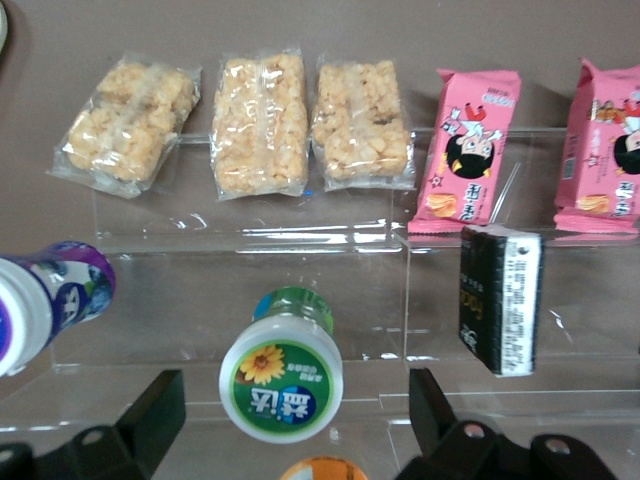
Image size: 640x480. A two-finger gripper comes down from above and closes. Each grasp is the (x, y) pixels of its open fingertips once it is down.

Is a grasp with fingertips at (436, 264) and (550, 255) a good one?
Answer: Yes

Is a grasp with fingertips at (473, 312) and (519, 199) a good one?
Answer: No

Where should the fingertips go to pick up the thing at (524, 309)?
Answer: [[467, 365], [528, 225]]

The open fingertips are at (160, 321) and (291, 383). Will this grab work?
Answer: No

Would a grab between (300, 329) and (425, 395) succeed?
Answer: No

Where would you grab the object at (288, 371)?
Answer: [[210, 347], [359, 375]]

